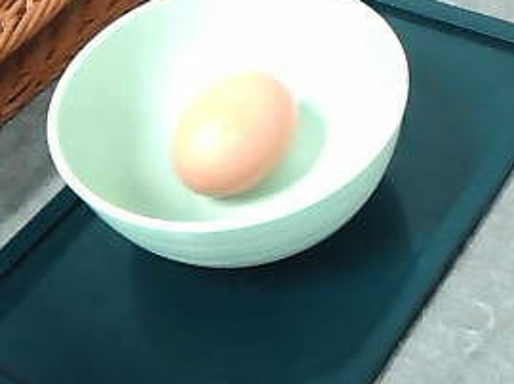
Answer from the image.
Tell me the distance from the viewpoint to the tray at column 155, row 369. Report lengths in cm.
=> 31.7
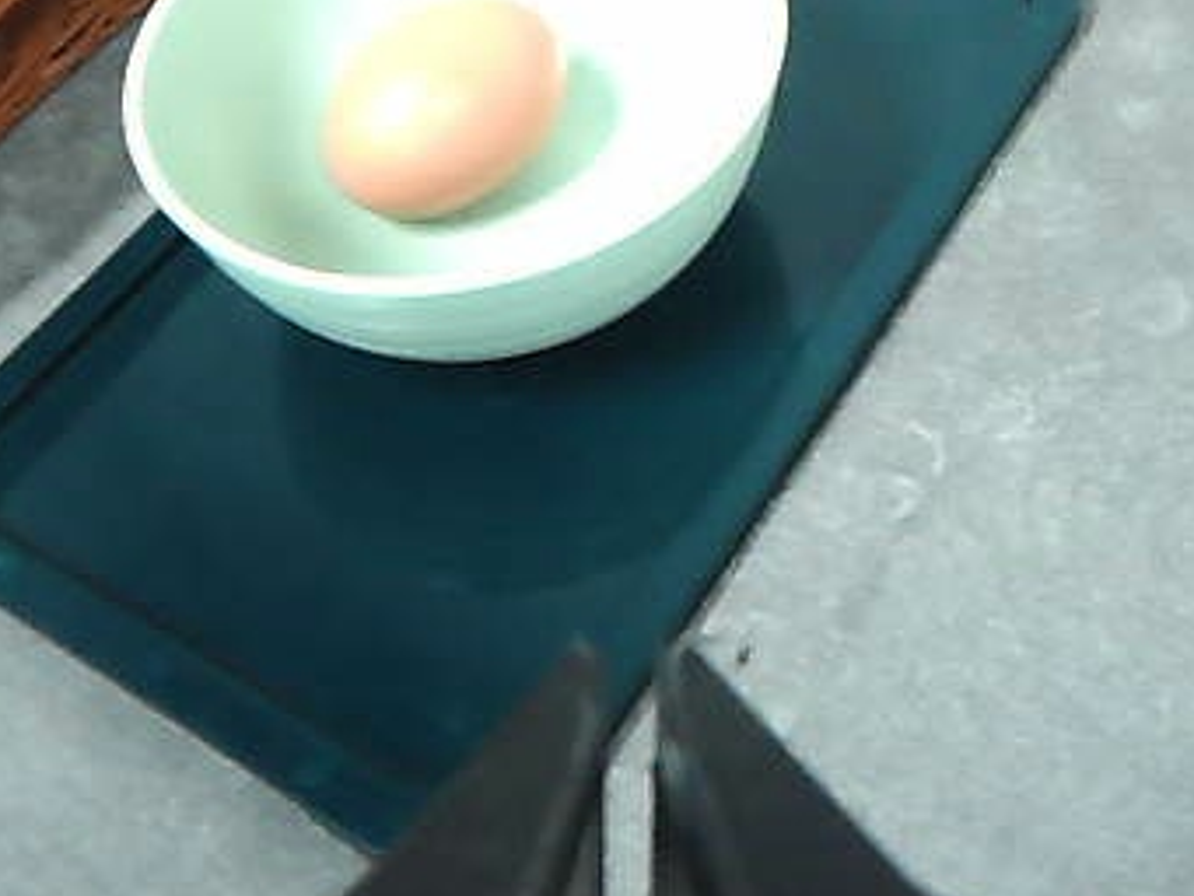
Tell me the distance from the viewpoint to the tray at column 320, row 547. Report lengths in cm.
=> 31.7
